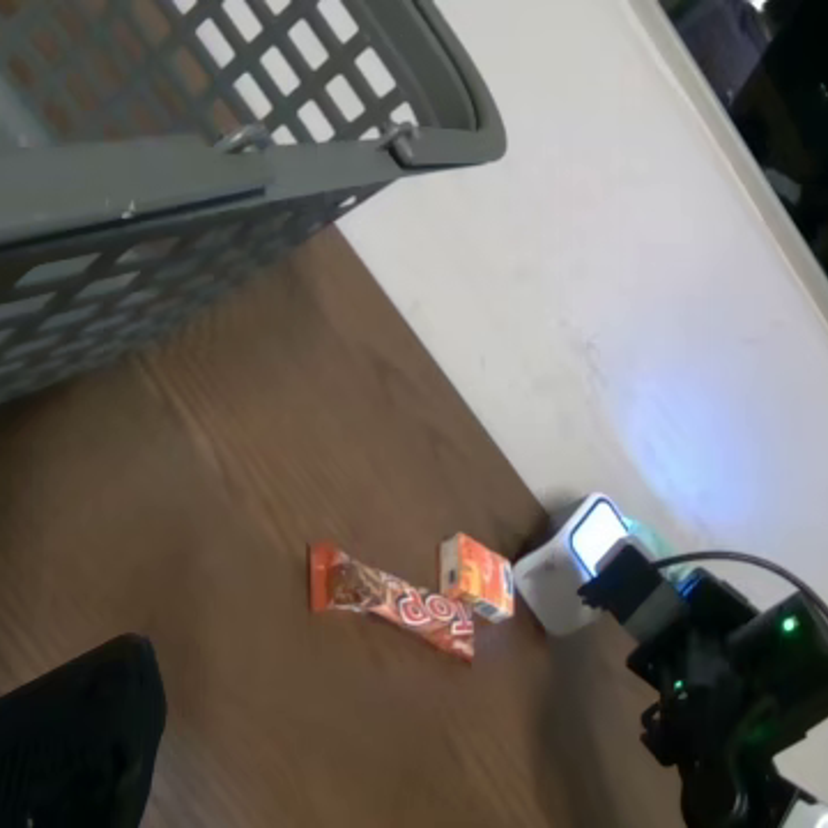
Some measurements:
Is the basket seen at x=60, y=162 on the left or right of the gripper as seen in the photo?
left
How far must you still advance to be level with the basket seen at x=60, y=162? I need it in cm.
7.0
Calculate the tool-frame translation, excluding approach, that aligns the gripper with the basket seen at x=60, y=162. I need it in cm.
8.2 left, then 5.4 up
